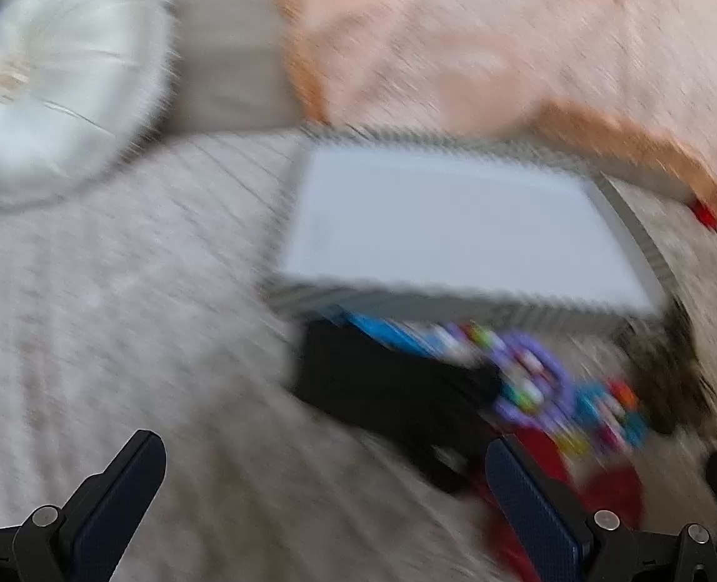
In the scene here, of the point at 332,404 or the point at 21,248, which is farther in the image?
the point at 21,248

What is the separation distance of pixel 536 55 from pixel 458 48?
0.308 feet

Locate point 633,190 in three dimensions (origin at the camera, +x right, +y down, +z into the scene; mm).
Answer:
(397, -156, 440)

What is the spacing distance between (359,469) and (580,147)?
47.9cm

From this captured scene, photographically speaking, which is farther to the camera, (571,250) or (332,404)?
(571,250)

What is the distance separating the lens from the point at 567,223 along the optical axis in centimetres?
34.7

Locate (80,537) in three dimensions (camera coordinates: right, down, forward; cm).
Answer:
(-5.6, 4.9, 5.1)

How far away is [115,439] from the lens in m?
0.18

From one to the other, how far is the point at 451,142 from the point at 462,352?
24.7 cm

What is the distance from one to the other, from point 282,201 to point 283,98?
0.23m

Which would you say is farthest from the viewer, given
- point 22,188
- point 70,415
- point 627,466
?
point 22,188

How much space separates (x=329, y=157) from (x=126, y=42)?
0.934 ft

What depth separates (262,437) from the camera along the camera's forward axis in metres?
0.19

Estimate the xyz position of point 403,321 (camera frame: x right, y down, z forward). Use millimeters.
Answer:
(29, 19, 243)

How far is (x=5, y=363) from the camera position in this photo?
206 millimetres

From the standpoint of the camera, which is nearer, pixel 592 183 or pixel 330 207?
pixel 330 207

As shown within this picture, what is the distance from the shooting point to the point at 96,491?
0.07 metres

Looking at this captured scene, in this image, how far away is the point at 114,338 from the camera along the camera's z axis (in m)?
0.23

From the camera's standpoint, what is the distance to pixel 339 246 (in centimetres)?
29.8

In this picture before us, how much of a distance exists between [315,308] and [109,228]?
0.822 ft

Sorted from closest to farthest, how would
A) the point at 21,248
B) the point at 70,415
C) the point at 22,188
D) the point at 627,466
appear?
1. the point at 627,466
2. the point at 70,415
3. the point at 21,248
4. the point at 22,188

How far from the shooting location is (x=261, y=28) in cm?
41.2

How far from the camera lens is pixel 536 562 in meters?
0.07
